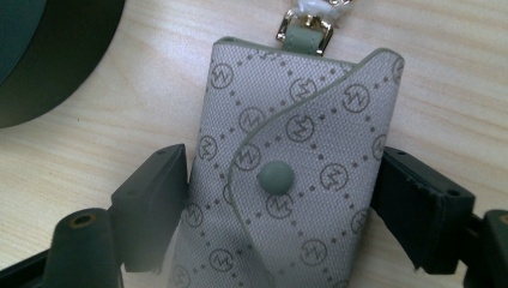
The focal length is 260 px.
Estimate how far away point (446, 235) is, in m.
0.061
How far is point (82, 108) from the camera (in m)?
0.112
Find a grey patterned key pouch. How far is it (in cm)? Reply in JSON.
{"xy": [288, 180], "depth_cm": 7.7}
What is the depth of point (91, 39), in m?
0.099
